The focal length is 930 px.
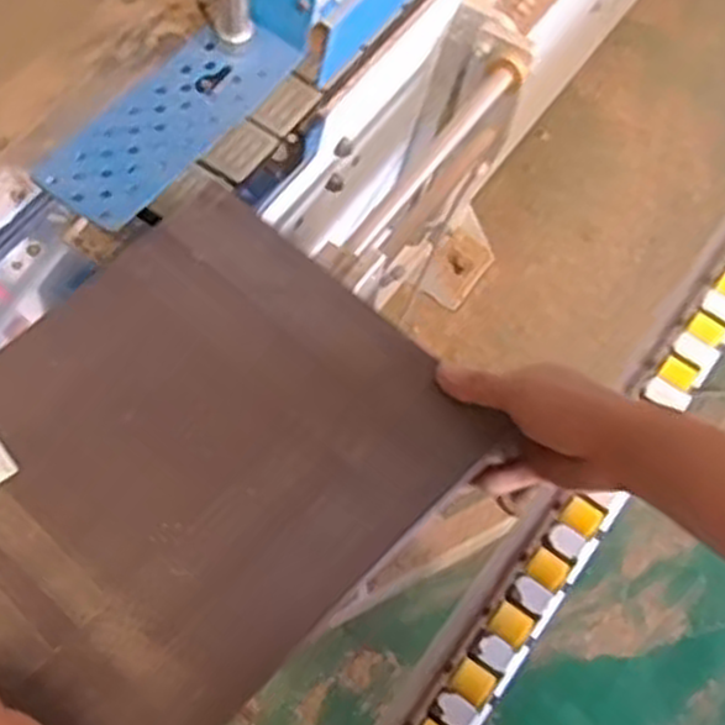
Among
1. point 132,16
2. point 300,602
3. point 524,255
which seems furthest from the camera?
point 524,255

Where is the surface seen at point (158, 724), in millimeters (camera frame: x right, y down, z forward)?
(-122, 217, 522)

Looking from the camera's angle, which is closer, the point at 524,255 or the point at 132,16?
the point at 132,16

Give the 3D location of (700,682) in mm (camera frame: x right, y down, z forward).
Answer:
(539, 529, 1565)

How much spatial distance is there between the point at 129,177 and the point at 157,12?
221 millimetres

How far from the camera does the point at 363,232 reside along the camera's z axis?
118.3 centimetres

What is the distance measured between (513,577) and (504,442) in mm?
94

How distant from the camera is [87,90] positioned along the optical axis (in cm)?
77.3

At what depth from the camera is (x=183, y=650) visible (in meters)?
0.549

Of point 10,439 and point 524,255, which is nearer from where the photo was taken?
point 10,439

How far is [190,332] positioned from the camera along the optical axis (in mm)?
665

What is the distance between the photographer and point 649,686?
1549mm

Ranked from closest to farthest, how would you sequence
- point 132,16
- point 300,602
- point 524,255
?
point 300,602 → point 132,16 → point 524,255

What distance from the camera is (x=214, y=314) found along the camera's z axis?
67.5 cm

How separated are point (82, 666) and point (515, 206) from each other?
1538 mm

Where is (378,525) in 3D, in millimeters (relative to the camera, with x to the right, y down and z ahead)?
(8, 112, 626)

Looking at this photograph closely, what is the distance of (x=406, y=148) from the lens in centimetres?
112.9

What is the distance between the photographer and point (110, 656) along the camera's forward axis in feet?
1.776

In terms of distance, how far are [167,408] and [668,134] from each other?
1697mm

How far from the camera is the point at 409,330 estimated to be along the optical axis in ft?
5.715

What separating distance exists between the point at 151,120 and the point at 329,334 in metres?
0.210

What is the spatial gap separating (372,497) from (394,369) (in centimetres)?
9.2

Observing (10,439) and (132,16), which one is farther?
(132,16)
